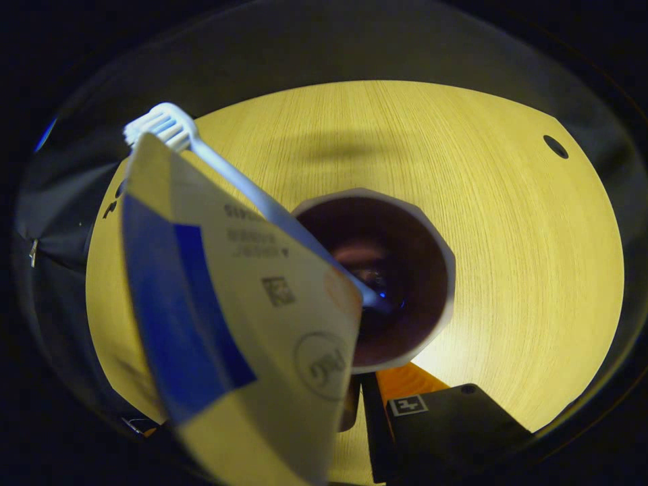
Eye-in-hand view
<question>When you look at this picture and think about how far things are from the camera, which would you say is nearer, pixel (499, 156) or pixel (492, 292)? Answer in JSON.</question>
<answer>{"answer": "pixel (492, 292)"}</answer>
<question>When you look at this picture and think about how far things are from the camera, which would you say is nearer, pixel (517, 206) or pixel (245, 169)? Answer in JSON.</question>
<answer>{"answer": "pixel (517, 206)"}</answer>
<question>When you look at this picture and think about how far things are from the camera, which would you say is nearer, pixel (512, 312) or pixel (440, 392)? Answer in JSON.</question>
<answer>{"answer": "pixel (440, 392)"}</answer>
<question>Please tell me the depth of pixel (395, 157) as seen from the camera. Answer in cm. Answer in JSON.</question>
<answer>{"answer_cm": 19.0}</answer>
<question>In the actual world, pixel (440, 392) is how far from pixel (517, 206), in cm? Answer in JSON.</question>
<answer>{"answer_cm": 20.5}</answer>
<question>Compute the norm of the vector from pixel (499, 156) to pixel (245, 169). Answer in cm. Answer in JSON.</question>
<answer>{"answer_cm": 29.3}</answer>
